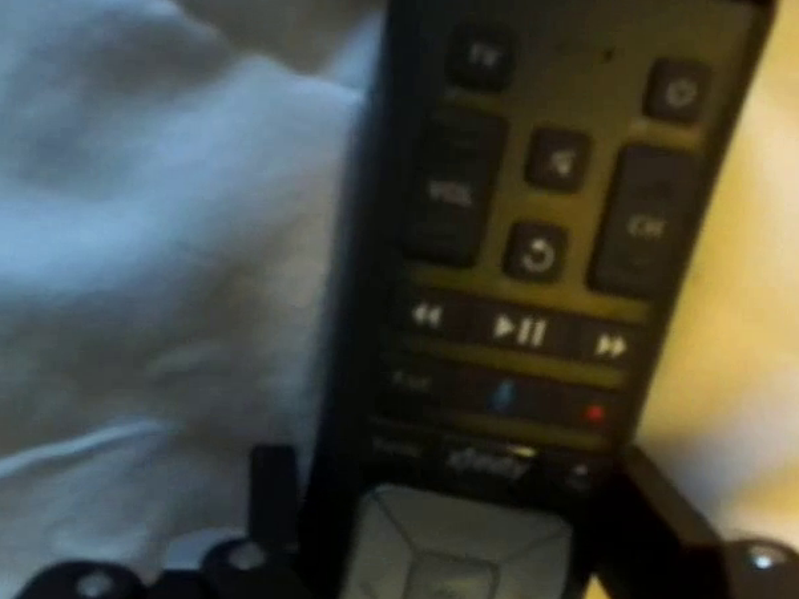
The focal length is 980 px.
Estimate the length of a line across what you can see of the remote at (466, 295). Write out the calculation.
Actual span ~ 4.8 cm
Edge pixels: (346, 256), (657, 357)
Span in pixels = sqrt((657 - 346)**2 + (357 - 256)**2) = 327 px
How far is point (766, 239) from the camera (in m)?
0.15
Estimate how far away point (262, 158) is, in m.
0.15
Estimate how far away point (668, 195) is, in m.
0.14
